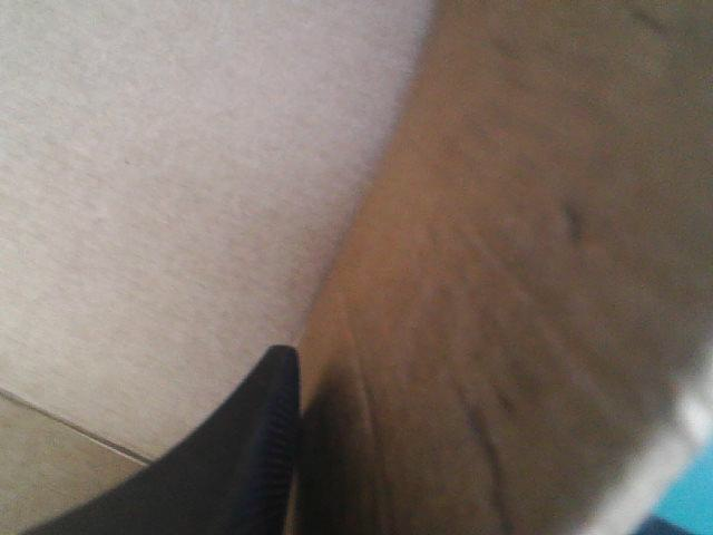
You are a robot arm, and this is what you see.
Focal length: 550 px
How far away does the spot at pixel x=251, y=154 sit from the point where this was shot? About 0.146 m
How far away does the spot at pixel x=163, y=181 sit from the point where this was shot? About 0.153 m
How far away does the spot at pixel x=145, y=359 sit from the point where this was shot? About 0.169 m
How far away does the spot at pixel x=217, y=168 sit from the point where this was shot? About 0.149 m
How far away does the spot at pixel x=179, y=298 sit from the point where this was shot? About 0.162 m
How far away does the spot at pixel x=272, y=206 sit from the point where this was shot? About 0.149 m
